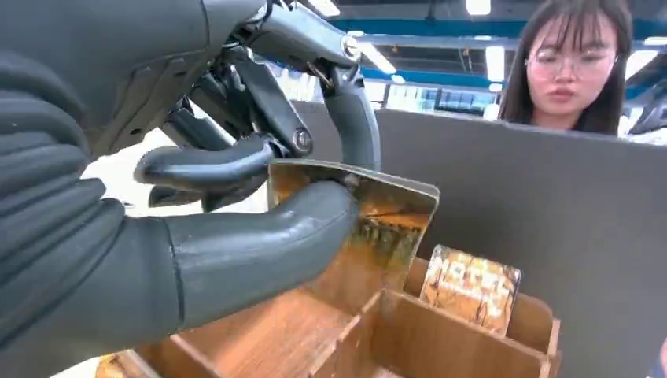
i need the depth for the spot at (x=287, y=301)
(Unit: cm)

About 26.1 cm.

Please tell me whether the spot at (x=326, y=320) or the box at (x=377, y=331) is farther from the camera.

The spot at (x=326, y=320), it's more distant.

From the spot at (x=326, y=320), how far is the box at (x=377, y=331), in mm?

It's about 48 mm.

